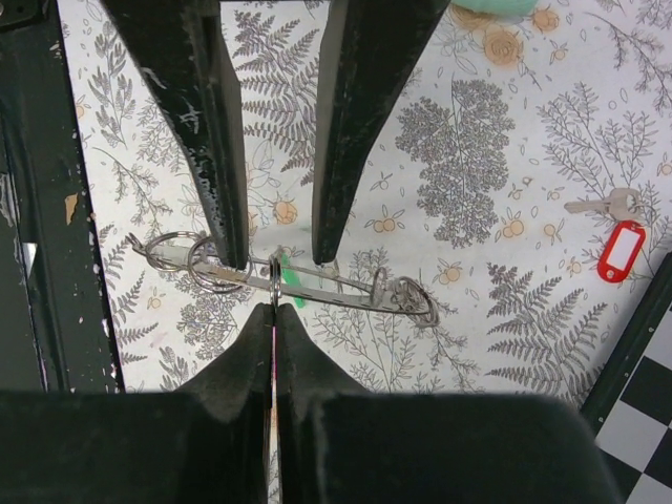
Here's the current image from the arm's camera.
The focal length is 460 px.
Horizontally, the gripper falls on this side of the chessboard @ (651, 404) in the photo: left
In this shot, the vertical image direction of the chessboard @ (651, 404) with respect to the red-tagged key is down.
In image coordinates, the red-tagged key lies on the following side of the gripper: right.
